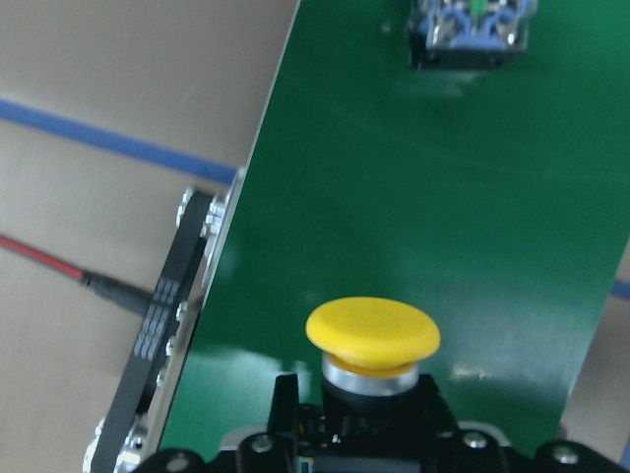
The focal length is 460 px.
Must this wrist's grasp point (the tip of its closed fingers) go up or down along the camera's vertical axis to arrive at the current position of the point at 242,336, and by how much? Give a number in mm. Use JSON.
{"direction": "up", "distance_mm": 19}

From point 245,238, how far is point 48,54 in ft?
0.533

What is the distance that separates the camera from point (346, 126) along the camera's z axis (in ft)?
0.571

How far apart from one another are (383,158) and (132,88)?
14.9 centimetres

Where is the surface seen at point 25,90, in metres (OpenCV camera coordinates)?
(-0.155, -0.079, 0.241)

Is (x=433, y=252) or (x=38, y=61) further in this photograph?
(x=38, y=61)

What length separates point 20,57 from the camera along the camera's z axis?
0.240 m

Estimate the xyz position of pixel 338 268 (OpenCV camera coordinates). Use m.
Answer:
(0.008, 0.012, 0.178)

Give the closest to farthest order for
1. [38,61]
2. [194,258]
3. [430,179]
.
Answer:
[430,179] → [194,258] → [38,61]

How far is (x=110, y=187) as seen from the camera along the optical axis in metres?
0.246

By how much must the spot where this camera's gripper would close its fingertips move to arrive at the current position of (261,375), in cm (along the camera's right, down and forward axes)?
(-3.5, -0.3, 2.1)

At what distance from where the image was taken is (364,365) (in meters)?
0.114

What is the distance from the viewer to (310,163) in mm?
175

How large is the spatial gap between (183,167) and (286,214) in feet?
0.317

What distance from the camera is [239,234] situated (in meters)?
0.177

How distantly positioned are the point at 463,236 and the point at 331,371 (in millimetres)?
85

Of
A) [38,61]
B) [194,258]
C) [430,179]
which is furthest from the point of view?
[38,61]

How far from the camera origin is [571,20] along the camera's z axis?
17.2 cm

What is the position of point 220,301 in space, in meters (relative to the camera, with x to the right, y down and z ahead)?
(-0.038, 0.024, 0.178)

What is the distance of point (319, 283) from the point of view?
0.178 metres

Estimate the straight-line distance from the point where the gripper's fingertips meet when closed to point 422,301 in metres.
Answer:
0.048

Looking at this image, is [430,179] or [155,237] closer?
[430,179]

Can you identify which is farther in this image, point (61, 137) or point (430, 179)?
point (61, 137)

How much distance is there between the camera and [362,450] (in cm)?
11.1

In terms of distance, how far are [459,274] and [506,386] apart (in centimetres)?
4.9

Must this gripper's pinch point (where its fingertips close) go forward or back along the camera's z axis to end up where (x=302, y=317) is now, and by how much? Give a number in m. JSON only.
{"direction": "forward", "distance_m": 0.019}
